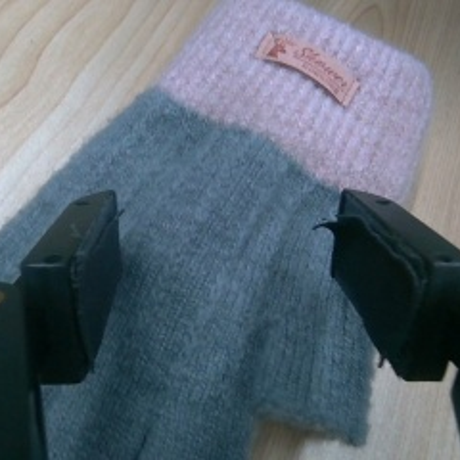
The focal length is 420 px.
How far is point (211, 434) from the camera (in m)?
0.102
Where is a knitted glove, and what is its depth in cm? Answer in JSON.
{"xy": [240, 307], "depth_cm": 11.4}
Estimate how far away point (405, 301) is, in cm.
7.4
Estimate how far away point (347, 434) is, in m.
0.111
